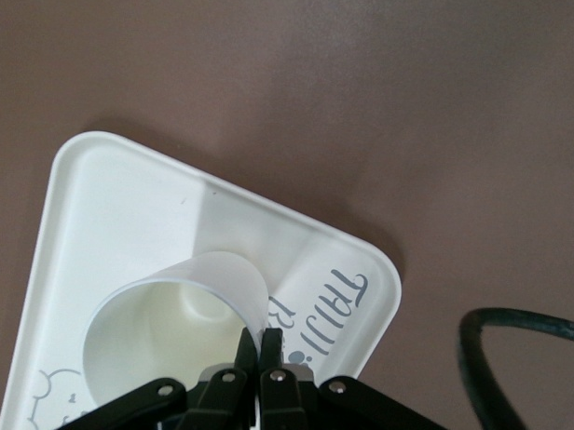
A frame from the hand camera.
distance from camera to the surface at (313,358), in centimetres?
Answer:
around 23.8 cm
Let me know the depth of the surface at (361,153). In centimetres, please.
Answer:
around 20.1 cm
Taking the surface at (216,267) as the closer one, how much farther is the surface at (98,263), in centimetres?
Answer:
around 5.9 cm
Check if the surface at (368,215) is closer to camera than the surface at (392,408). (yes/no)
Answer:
no
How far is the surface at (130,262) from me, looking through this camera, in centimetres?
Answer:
around 23.4 cm
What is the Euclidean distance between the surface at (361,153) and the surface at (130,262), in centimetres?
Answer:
around 16.1 cm
